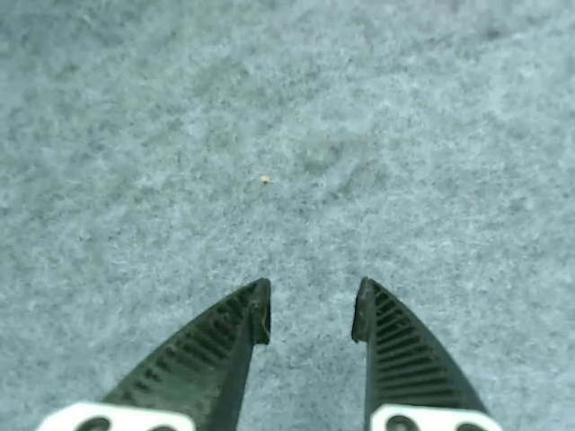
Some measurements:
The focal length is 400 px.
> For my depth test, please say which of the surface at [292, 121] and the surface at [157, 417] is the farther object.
the surface at [292, 121]
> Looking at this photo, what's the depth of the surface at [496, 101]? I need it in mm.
147 millimetres
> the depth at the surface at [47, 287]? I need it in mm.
149 millimetres
